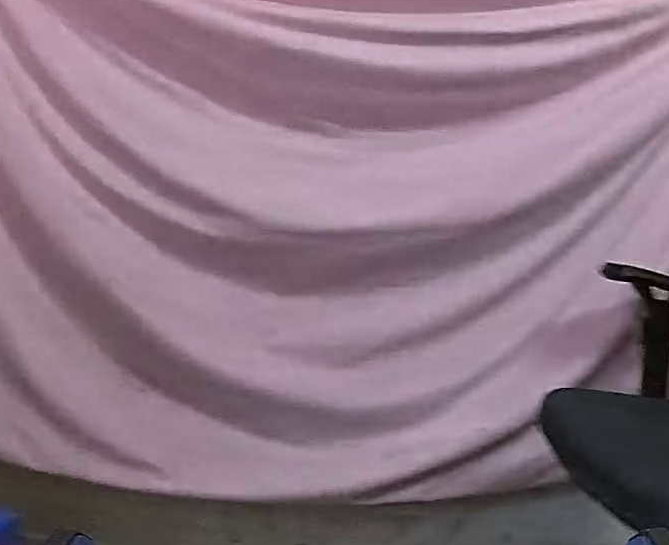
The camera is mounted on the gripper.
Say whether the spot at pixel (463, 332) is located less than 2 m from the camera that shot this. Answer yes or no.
Yes.
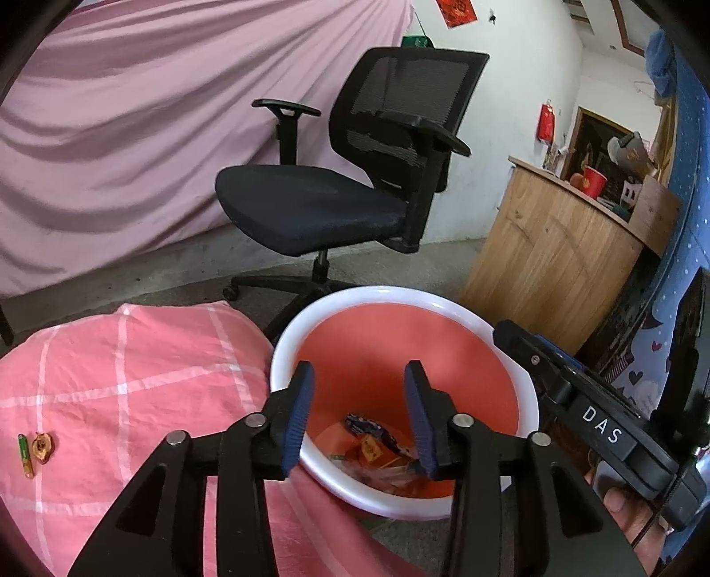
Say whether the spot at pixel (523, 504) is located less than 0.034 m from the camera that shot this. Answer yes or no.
No.
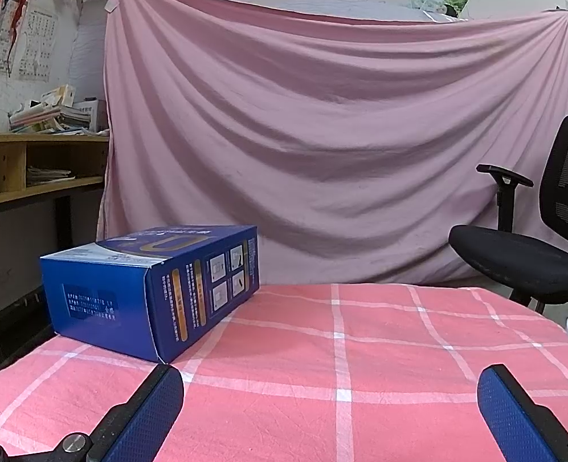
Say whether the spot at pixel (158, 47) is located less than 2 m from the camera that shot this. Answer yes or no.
Yes.
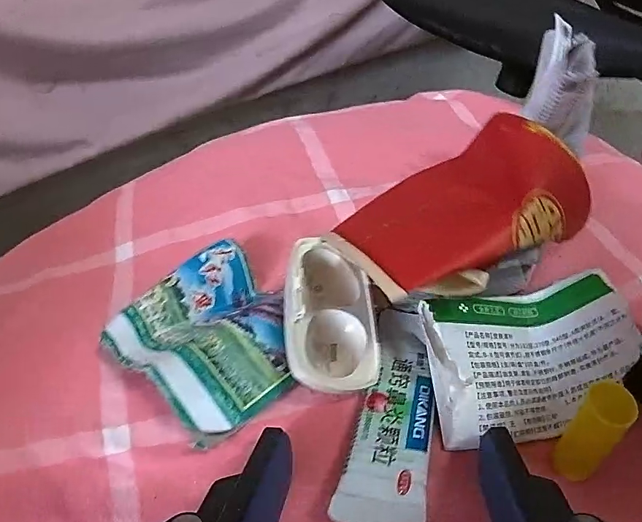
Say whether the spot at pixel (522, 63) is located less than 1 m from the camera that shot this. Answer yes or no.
Yes.
